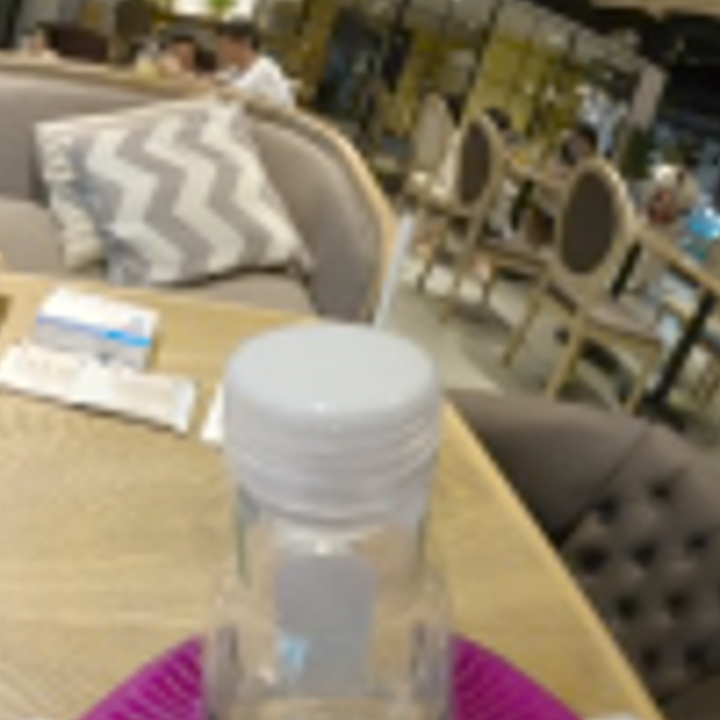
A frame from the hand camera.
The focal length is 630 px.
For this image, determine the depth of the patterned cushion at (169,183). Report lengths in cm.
about 114.3 centimeters
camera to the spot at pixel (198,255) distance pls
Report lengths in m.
about 1.152 meters
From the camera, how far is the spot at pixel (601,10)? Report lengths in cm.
about 543.7 centimeters
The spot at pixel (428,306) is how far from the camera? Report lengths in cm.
about 316.8 centimeters
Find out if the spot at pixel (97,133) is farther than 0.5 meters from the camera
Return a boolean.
true
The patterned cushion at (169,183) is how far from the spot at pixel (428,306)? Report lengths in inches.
about 84.5 inches
